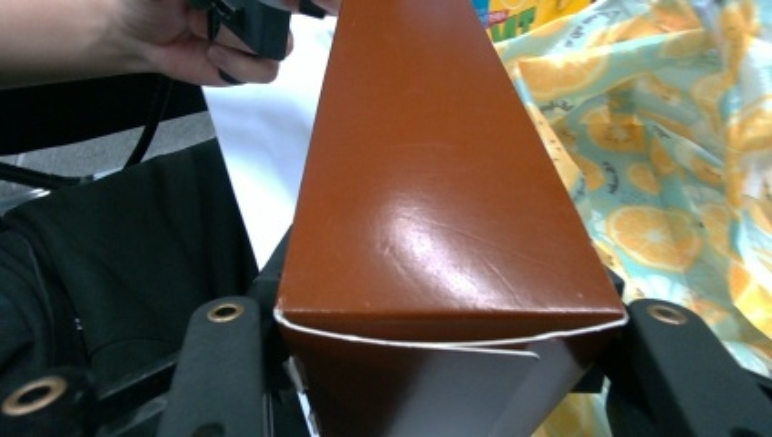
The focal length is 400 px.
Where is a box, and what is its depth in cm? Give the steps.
Position in the image: (437, 192)
Edges: (295, 218), (579, 218)
Apparent size = 579 − 295 = 284 px
Real size ≈ 5.5 cm
Depth = focal length × real size / apparent size = 400 × 5.5 / 284 = 7.7 cm
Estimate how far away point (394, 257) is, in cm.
6.9
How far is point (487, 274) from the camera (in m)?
0.067
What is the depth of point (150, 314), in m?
0.312
